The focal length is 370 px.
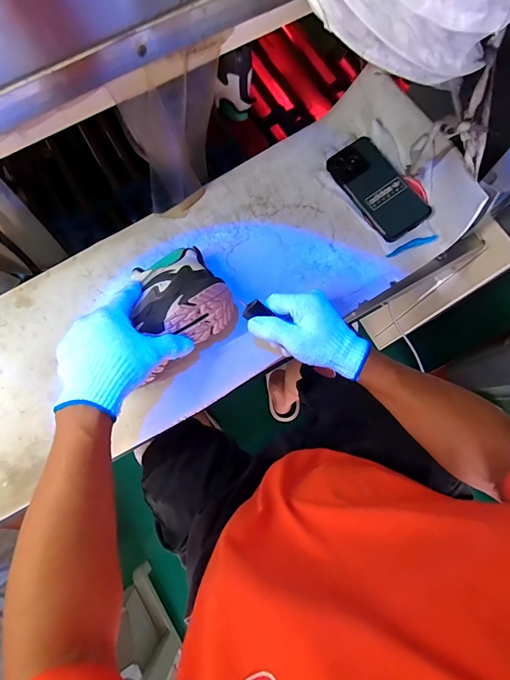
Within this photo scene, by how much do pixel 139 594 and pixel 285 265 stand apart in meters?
1.03

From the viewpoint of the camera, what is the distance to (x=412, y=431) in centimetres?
46.7

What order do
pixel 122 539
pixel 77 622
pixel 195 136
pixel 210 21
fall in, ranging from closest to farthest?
pixel 77 622 → pixel 210 21 → pixel 195 136 → pixel 122 539

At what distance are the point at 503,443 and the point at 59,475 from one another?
0.47 m

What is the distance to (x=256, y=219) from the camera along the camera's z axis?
579 millimetres

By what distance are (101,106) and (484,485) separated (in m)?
0.61

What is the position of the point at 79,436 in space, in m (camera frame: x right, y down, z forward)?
(-0.170, 0.094, 0.357)

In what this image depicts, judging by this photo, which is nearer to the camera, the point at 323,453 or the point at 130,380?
the point at 130,380

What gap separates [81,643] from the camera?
30.4 centimetres

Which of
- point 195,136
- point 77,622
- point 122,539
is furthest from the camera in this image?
point 122,539

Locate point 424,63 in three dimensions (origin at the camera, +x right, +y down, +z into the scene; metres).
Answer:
(0.141, -0.231, 0.308)

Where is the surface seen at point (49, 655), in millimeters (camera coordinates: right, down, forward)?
(-162, 249, 291)

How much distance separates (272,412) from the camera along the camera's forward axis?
1215 millimetres

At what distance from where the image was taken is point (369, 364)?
1.491ft

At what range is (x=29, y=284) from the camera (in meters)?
0.56

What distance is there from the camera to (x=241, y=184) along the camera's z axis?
58.9 centimetres

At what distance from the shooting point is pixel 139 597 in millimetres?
1036

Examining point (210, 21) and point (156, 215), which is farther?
point (156, 215)

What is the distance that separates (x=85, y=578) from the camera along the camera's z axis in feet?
1.06

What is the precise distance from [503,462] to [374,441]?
0.688ft

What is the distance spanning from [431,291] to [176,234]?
49.8 cm

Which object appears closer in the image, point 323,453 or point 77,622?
point 77,622

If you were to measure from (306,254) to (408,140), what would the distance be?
0.25m
